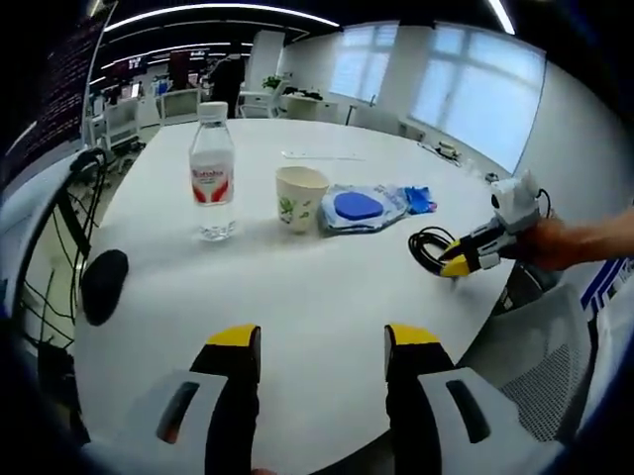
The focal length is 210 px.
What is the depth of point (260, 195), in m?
0.36
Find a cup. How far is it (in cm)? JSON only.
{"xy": [295, 198], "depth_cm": 26.4}
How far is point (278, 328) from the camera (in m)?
0.19
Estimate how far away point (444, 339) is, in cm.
20.6
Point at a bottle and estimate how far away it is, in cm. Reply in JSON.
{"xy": [212, 152], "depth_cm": 18.2}
